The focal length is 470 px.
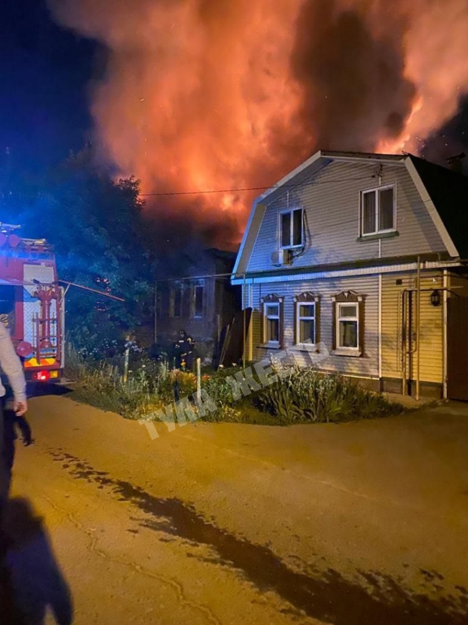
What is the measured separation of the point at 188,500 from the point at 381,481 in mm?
2323

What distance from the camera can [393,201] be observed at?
1191cm

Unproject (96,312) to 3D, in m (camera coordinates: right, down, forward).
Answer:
(-5.29, 0.01, 18.14)

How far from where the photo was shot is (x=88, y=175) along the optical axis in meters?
17.8

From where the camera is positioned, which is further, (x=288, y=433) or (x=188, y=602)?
(x=288, y=433)

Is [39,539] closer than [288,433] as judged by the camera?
Yes

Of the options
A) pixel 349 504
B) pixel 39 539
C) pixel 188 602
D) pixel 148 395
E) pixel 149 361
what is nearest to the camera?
pixel 188 602

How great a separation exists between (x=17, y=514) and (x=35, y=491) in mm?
578

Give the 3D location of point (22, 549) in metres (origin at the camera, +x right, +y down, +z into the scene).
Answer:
(-1.78, 1.98, 3.96)

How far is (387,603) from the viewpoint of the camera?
3.31m

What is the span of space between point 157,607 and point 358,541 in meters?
1.93

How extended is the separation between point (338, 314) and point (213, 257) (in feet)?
27.9

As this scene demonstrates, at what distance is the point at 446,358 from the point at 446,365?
0.16 metres

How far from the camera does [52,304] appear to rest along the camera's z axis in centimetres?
935

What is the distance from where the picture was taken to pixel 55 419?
28.2 ft

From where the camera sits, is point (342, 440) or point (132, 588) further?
point (342, 440)

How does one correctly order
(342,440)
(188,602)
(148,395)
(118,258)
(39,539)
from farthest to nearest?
(118,258)
(148,395)
(342,440)
(39,539)
(188,602)

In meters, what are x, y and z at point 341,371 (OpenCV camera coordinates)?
(2.94, 1.61, 12.96)

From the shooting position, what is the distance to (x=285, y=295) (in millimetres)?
14680

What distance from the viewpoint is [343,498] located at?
518cm

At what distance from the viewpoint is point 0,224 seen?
8742 millimetres

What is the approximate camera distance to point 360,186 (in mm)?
12664

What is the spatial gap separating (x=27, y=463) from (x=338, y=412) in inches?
205
